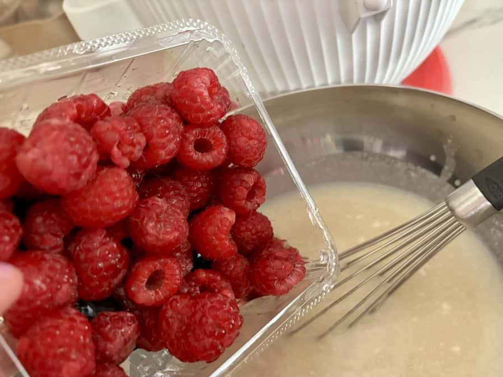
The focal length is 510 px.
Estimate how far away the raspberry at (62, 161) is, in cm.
12.8
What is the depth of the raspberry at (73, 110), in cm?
14.6
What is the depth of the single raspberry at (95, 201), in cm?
14.0
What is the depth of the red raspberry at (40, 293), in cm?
13.2
